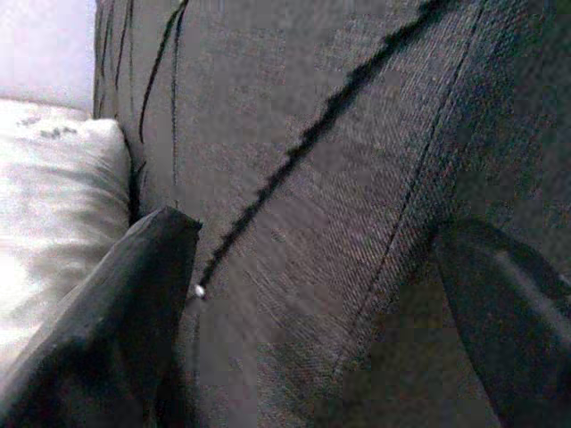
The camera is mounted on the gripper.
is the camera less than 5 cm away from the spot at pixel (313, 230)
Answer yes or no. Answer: no
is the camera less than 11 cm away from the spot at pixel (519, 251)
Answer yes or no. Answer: yes
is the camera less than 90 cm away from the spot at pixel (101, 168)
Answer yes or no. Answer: yes
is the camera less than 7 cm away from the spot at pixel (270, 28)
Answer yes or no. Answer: no
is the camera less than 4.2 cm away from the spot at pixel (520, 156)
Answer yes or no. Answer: no
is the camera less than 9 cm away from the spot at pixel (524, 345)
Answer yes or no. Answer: yes
